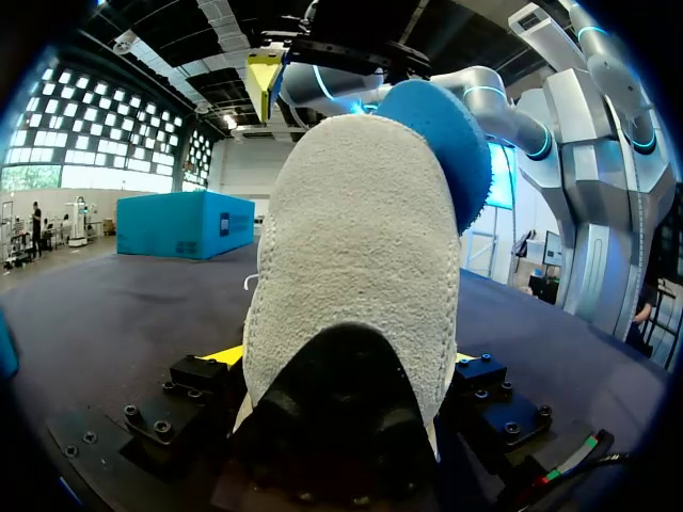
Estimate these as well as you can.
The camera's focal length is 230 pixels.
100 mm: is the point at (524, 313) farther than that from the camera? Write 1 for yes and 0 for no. 1
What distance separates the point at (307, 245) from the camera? About 60 mm.
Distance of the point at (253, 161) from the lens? About 5672 mm.
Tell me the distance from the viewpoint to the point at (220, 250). About 468 mm.
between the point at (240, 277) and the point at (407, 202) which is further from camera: The point at (240, 277).
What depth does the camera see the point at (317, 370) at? About 51 mm.
